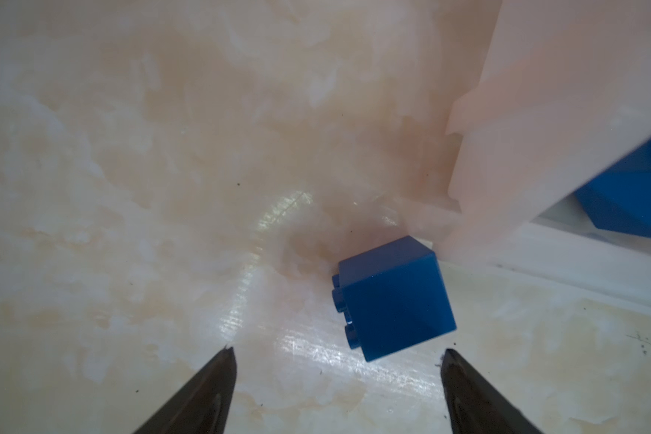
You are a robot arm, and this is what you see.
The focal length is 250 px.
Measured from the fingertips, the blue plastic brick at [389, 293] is 31 millimeters away.
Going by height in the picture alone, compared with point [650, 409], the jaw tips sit higher.
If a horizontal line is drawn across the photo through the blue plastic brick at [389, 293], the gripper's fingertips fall below it.
